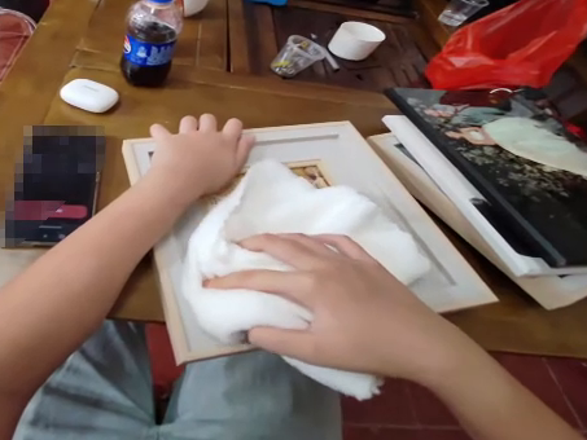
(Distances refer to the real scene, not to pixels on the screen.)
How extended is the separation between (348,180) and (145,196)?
22.0cm

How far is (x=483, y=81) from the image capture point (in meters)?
0.766

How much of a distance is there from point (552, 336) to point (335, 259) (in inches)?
11.04

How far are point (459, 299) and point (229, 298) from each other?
19.8cm

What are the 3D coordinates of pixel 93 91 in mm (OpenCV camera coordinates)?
(-210, -182, 393)

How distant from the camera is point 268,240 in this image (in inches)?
12.17

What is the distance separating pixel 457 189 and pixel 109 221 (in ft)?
1.164

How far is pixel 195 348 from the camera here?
0.305m

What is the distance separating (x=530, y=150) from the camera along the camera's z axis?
54.1cm

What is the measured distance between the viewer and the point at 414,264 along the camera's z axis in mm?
396

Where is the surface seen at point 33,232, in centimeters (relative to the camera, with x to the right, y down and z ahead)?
(-21.1, 2.0, 31.1)

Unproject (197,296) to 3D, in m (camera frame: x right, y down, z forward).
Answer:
(-0.067, 0.072, 0.304)

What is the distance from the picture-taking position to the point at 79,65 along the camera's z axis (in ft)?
1.462

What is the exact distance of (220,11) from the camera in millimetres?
625

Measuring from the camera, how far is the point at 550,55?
72.4 centimetres

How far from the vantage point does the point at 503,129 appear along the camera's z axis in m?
0.555

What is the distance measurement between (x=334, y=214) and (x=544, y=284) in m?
0.209
